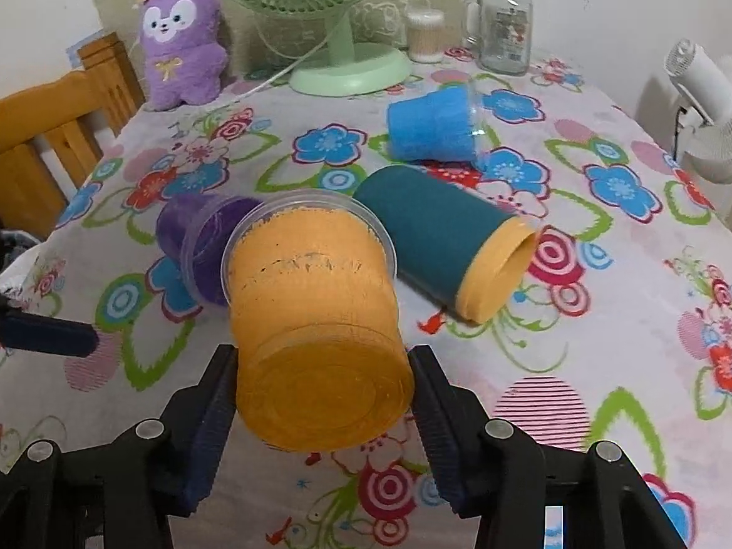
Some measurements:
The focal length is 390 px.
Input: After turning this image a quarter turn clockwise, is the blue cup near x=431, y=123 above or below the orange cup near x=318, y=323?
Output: below
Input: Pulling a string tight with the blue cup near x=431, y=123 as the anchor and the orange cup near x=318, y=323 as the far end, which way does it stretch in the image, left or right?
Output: left
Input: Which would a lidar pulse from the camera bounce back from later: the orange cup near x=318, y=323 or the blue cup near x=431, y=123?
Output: the blue cup
